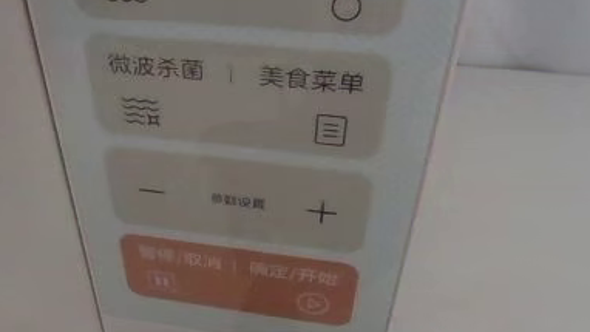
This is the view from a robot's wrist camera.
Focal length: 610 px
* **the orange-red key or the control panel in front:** The control panel
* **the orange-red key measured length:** 2.3 in
